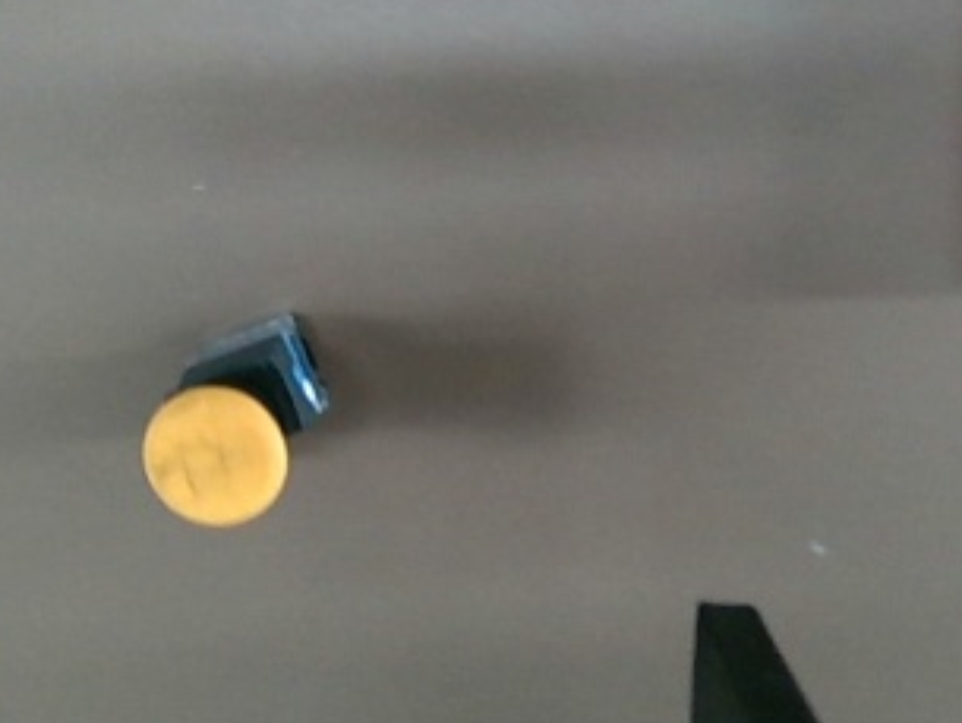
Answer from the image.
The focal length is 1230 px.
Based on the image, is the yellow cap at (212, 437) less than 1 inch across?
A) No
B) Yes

A

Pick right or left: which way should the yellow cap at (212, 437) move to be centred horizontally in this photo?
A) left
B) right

B

